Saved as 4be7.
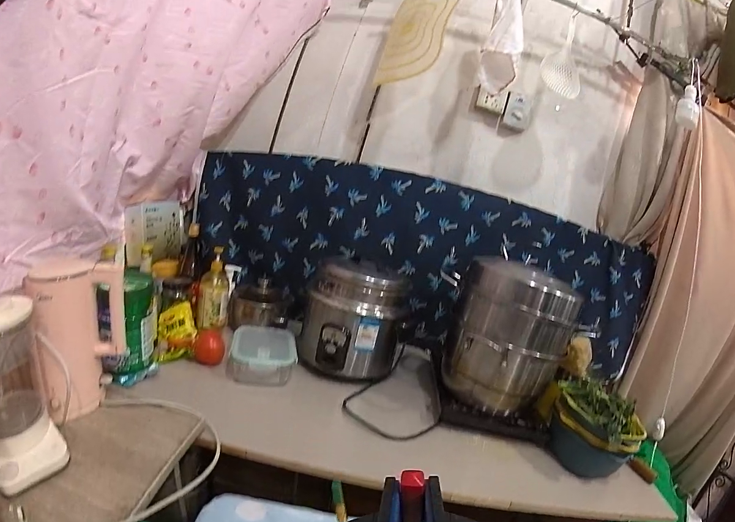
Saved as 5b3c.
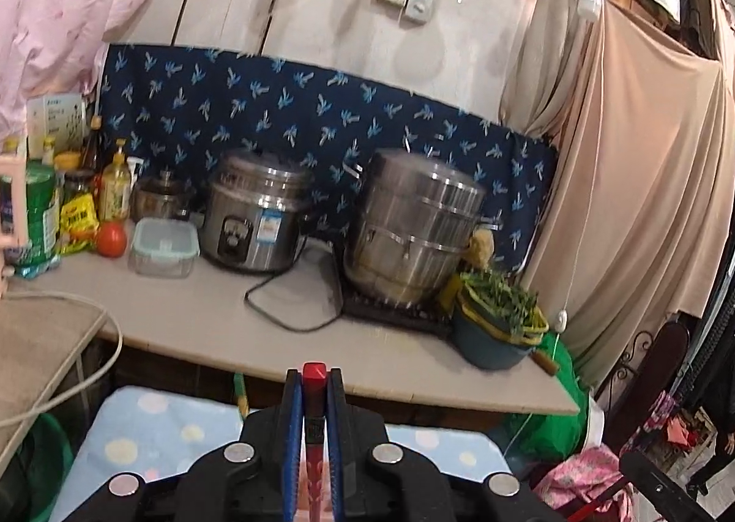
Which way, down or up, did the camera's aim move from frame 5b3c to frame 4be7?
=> up
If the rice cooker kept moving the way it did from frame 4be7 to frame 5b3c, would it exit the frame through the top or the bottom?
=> the top
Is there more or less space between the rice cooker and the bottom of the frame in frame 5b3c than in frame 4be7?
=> more
